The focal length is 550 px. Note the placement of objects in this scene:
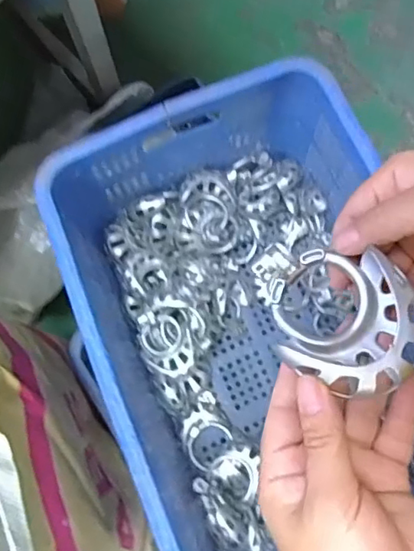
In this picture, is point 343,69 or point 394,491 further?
point 343,69

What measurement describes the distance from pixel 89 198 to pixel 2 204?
0.270m

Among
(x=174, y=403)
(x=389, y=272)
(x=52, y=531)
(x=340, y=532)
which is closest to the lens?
(x=340, y=532)

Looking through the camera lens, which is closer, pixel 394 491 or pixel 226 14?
pixel 394 491

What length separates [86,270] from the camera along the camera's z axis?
0.671 m

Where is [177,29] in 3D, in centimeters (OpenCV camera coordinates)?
(-7.8, -63.7, 135.0)

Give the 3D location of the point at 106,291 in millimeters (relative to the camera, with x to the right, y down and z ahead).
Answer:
(-129, 18, 718)

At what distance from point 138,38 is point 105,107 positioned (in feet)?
1.646

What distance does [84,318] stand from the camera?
554 mm

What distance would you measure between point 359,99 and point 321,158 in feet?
1.760

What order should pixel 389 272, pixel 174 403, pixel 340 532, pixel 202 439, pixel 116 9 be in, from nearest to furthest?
pixel 340 532 → pixel 389 272 → pixel 174 403 → pixel 202 439 → pixel 116 9

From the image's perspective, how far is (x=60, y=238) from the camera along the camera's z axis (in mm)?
568

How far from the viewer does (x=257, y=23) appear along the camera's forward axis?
1.366 m

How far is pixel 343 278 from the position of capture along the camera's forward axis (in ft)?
0.963

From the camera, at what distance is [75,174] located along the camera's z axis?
0.606 m

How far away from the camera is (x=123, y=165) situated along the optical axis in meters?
0.664

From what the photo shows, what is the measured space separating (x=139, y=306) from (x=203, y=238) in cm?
12.7

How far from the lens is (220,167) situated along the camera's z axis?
0.772m

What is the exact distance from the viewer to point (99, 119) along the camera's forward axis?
0.931m

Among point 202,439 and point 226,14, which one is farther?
point 226,14

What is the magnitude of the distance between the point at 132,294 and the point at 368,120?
68.5 centimetres

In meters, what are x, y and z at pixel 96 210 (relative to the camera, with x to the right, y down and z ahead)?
(-0.147, -0.088, 0.725)

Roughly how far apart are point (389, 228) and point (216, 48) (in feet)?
4.140
